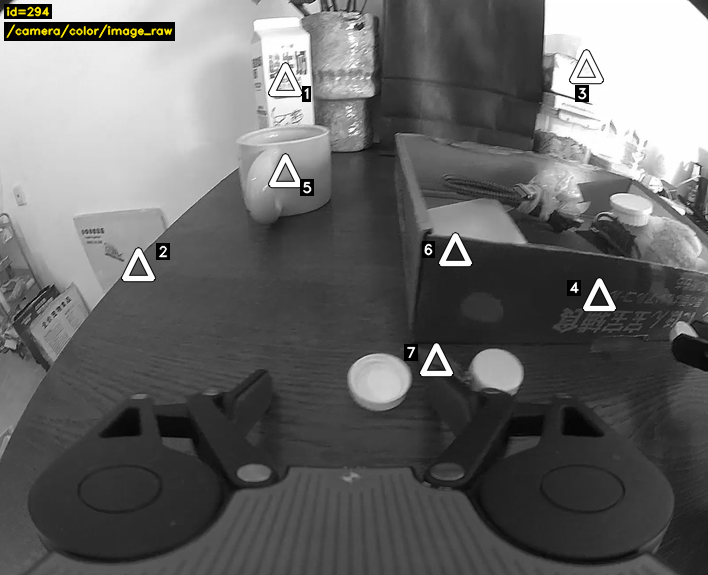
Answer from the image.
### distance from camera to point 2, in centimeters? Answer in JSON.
{"value_cm": 25.9}

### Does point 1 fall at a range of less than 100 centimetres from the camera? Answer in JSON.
{"value": true}

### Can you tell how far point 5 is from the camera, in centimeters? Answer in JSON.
{"value_cm": 28.2}

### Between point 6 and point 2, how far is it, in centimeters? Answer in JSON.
{"value_cm": 27.1}

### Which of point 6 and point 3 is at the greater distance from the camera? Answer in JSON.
{"value": "point 3"}

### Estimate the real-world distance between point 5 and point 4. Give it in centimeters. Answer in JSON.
{"value_cm": 26.6}

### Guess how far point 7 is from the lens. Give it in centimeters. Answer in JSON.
{"value_cm": 16.7}

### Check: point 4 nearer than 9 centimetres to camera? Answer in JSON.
{"value": false}

